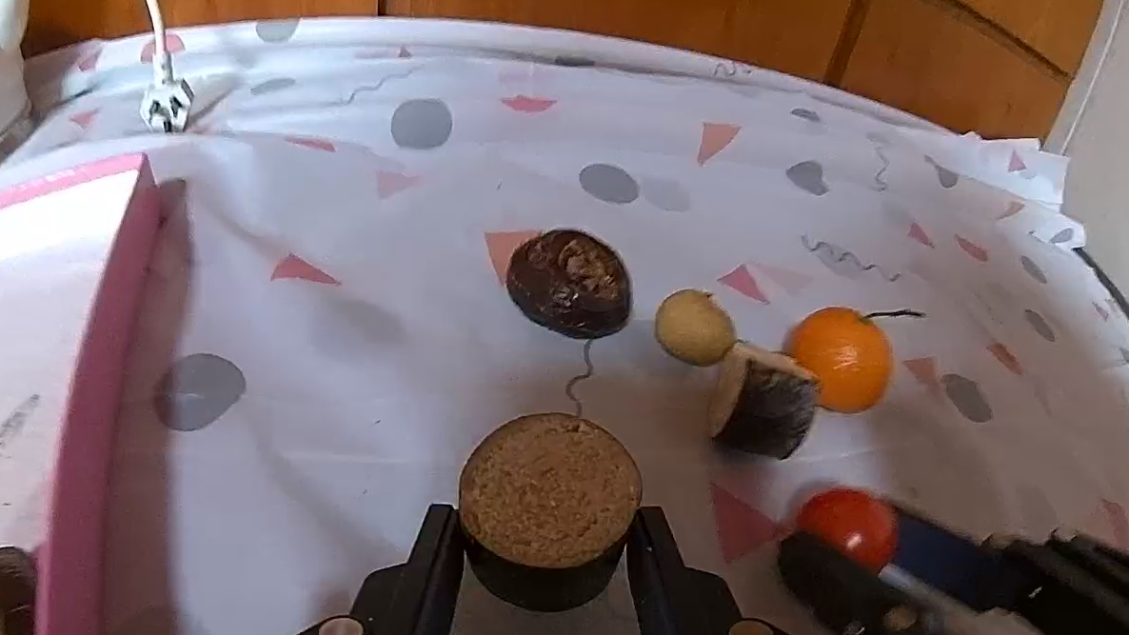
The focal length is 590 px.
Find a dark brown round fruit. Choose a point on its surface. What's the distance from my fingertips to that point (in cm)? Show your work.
Where the fingertips would meet: pixel (540, 518), depth ≈ 13.1 cm
Dark brown round fruit: pixel (569, 285), depth ≈ 19.1 cm
Forward = object depth - fingertip depth = 19.1 - 13.1 = 6.0 cm
Right of the fingertips ≈ 1.0 cm
Down from the fingertips ≈ -6.1 cm
Straight-line distance = √(forward² + right² + down²) = √(6.0² + 1.0² + (-6.1)²) = 8.6 cm
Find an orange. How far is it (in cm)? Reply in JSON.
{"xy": [843, 358], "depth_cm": 18.4}
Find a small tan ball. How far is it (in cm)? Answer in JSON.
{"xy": [696, 327], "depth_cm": 19.1}
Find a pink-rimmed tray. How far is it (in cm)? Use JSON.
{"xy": [101, 370], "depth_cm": 12.9}
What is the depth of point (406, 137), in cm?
27.0
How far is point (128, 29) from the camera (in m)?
0.313
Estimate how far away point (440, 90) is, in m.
0.314
